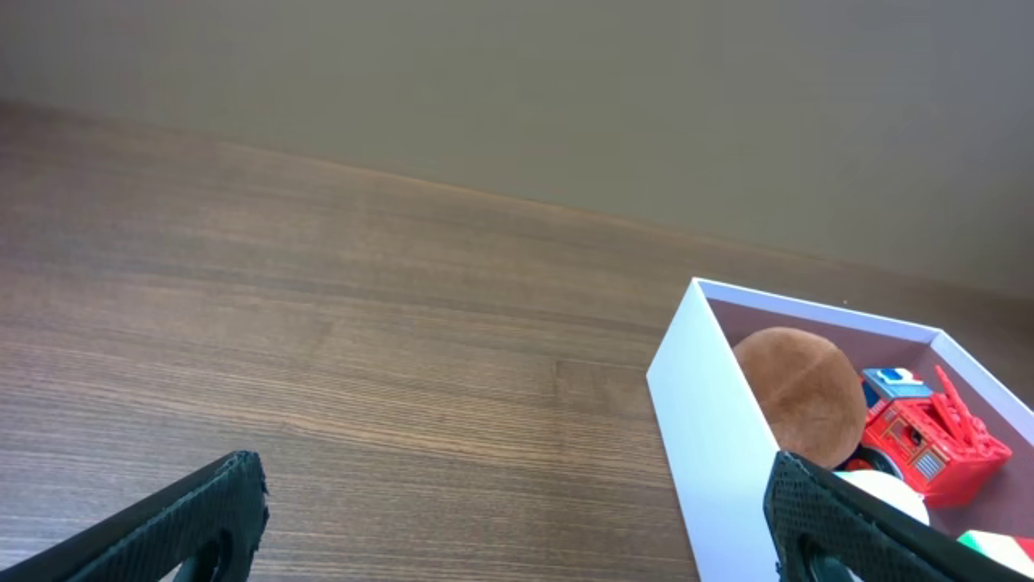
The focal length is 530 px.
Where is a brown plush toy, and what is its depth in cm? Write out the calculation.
Position in the image: (798, 371)
Opposite edges: (777, 327), (843, 460)
Apparent size = sqrt((843 - 777)^2 + (460 - 327)^2) = 148 px
Real size: about 8.4 cm
Depth = focal length * real size / apparent size = 530 * 8.4 / 148 = 30.1 cm
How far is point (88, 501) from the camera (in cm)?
23.6
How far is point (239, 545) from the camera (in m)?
0.087
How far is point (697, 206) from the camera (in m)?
0.640
